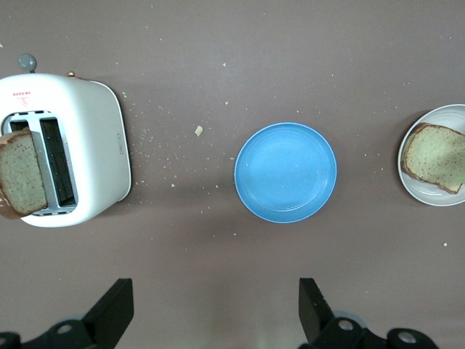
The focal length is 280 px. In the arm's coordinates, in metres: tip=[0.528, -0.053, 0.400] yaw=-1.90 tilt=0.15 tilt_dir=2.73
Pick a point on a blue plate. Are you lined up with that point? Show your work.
Blue plate: pixel (285, 171)
Going straight down, the gripper lands at: (231, 159)
Error right in the picture ≈ 0.105 m
Error up in the picture ≈ -0.024 m
Picture right, in the arm's axes = (cos(yaw), sin(yaw)) = (cos(-1.90), sin(-1.90)) = (-0.323, -0.946)
Picture up, in the arm's axes = (-sin(yaw), cos(yaw)) = (0.946, -0.323)
Move = error right · picture right + error up · picture up = 0.105 · (-0.323, -0.946) + (-0.024) · (0.946, -0.323) = (-0.057, -0.092) m
Goal = tip + move = (0.528, -0.053) + (-0.057, -0.092) = (0.471, -0.145) m
Distance to move = √((-0.057)² + (-0.092)²) = 0.108 m
Lined up (within 0.02 m)? 0.108 ≥ 0.02, so no
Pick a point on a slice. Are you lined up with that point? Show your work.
Slice: pixel (23, 198)
Going straight down, the gripper lands at: (231, 159)
Error right in the picture ≈ -0.269 m
Error up in the picture ≈ -0.007 m
Picture right, in the arm's axes = (cos(yaw), sin(yaw)) = (cos(-1.90), sin(-1.90)) = (-0.323, -0.946)
Picture up, in the arm's axes = (-sin(yaw), cos(yaw)) = (0.946, -0.323)
Move = error right · picture right + error up · picture up = -0.269 · (-0.323, -0.946) + (-0.007) · (0.946, -0.323) = (0.080, 0.257) m
Goal = tip + move = (0.528, -0.053) + (0.080, 0.257) = (0.608, 0.204) m
Distance to move = √(0.080² + 0.257²) = 0.269 m
Lined up (within 0.02 m)? 0.269 ≥ 0.02, so no
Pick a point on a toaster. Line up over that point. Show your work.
Toaster: pixel (71, 114)
Going straight down, the gripper lands at: (231, 159)
Error right in the picture ≈ -0.216 m
Error up in the picture ≈ 0.097 m
Picture right, in the arm's axes = (cos(yaw), sin(yaw)) = (cos(-1.90), sin(-1.90)) = (-0.323, -0.946)
Picture up, in the arm's axes = (-sin(yaw), cos(yaw)) = (0.946, -0.323)
Move = error right · picture right + error up · picture up = -0.216 · (-0.323, -0.946) + 0.097 · (0.946, -0.323) = (0.162, 0.173) m
Goal = tip + move = (0.528, -0.053) + (0.162, 0.173) = (0.690, 0.120) m
Distance to move = √(0.162² + 0.173²) = 0.237 m
Lined up to begin with (within 0.02 m)? 0.237 ≥ 0.02, so no
